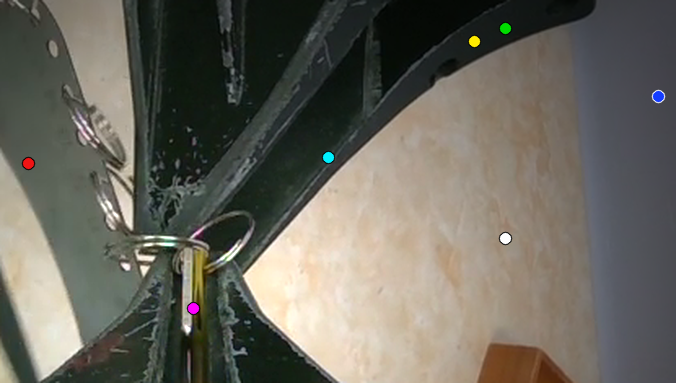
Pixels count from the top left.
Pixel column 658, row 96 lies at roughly 32 inches from the camera.
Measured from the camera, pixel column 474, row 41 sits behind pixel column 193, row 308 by 3 inches.
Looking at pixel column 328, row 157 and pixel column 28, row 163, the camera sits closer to pixel column 328, row 157.
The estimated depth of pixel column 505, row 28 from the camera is 7 inches.
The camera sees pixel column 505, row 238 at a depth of 28 inches.
